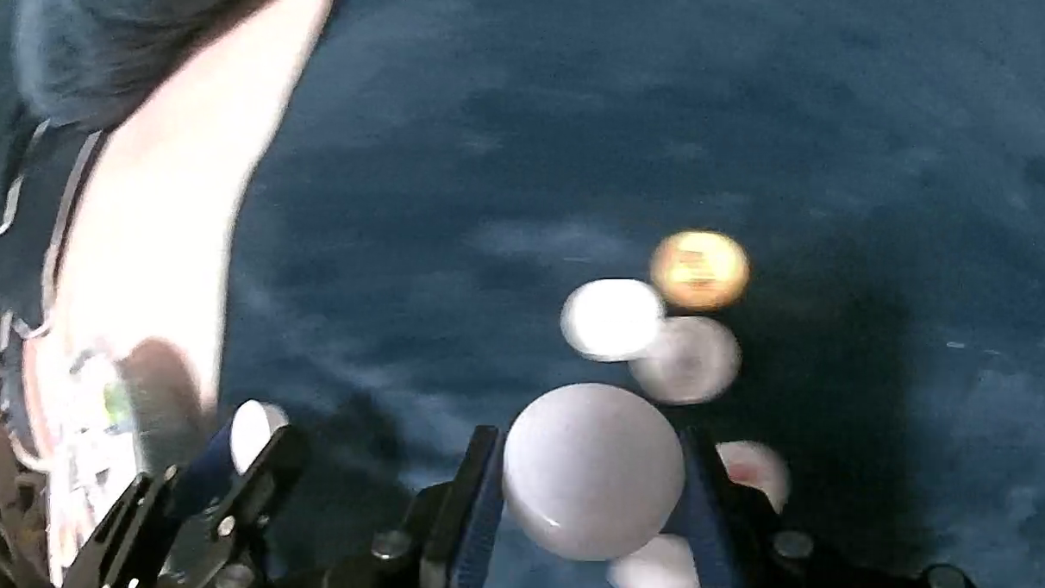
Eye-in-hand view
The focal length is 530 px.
If this photo were flipped upside down, would the larger pale round lid at (x=595, y=470) appear below the gold-brown cap at (x=698, y=269)? Answer: no
After rotating the image 180 degrees, would the gold-brown cap at (x=698, y=269) be shown lower than the larger pale round lid at (x=595, y=470)? Answer: yes
If the camera faces along -z, as in OpenGL, which would have the smaller z coordinate, the larger pale round lid at (x=595, y=470) or the gold-brown cap at (x=698, y=269)? Answer: the gold-brown cap
Relative to the gold-brown cap at (x=698, y=269), does the larger pale round lid at (x=595, y=470) belong to the background or the foreground of the shot? Answer: the foreground
